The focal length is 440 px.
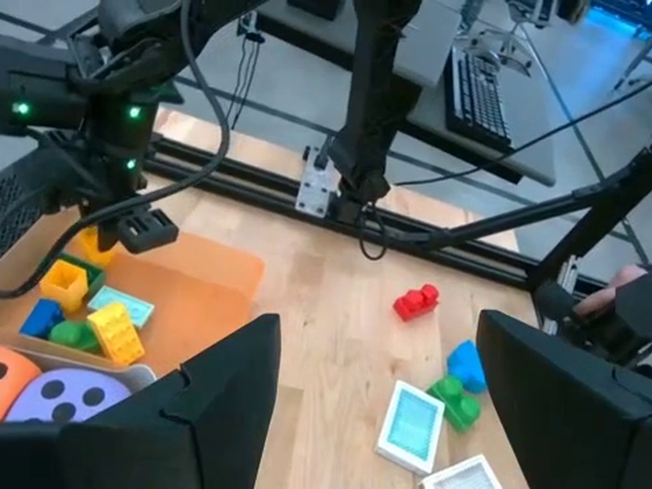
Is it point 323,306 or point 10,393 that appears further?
point 323,306

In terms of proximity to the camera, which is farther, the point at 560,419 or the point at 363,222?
the point at 363,222

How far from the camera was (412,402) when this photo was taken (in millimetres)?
528

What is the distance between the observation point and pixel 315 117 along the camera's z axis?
2.601 metres

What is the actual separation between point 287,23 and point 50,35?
205.6 cm

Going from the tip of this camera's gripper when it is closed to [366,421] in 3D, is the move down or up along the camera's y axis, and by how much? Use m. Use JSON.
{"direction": "down", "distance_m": 0.188}

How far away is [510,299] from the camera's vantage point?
2.414ft

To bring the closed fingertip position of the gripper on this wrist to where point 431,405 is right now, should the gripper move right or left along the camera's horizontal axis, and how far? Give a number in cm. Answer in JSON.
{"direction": "right", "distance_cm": 11.6}

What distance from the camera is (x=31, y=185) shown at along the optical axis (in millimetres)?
387

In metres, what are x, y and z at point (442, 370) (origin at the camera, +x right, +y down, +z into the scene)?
(0.159, 0.172, 0.597)

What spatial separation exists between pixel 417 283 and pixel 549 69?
15.087 ft

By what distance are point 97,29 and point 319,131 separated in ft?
7.212

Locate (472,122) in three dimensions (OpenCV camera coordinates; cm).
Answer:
(30.8, -25.6, 91.9)

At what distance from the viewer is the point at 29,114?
350 mm

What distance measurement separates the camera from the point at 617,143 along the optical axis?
11.822 feet

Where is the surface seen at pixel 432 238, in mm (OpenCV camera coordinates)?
(174, -10, 715)

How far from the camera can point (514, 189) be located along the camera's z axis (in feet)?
8.859

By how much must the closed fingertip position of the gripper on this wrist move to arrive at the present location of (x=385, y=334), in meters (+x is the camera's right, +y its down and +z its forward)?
(0.070, 0.105, 0.498)

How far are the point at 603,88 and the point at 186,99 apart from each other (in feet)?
14.122

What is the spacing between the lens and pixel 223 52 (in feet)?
9.226

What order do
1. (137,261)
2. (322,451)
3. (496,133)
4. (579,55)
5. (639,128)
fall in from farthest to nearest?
(579,55) > (639,128) > (496,133) > (137,261) > (322,451)

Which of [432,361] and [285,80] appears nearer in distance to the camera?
[432,361]

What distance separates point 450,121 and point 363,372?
0.610 metres

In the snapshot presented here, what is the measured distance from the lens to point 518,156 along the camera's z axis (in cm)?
93.5

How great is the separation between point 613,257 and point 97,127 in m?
2.897

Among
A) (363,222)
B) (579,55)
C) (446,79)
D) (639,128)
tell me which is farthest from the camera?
(579,55)

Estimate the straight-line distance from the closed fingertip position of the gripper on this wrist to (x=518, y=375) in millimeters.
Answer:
35
